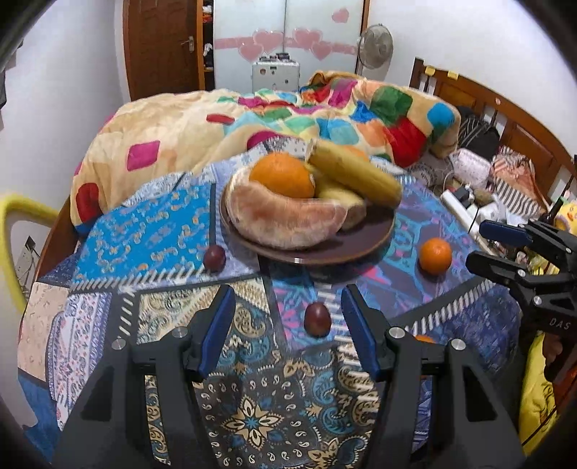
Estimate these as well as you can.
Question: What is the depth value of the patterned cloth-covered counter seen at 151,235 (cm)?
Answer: 22.0 cm

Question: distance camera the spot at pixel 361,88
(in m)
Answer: 0.665 m

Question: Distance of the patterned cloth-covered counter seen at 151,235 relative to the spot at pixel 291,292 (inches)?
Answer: 6.8 in

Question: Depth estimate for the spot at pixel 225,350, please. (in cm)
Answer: 14.1 cm

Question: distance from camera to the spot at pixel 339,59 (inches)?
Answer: 62.9 in

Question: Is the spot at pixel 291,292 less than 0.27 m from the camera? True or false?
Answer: true

